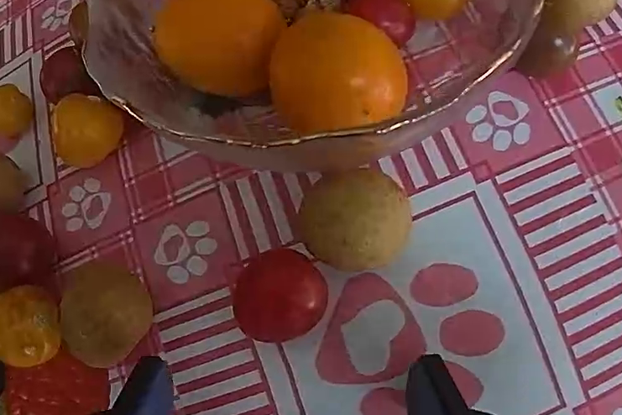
If the dark red tomato at pixel 279,295 and the brownish round fruit at pixel 107,302 swapped places, which one would move leftward in the picture, the dark red tomato at pixel 279,295 or the brownish round fruit at pixel 107,302?
a) the brownish round fruit
b) the dark red tomato
b

Is the brownish round fruit at pixel 107,302's pixel column index in the image higher than the dark red tomato at pixel 279,295's?
a) yes
b) no
b

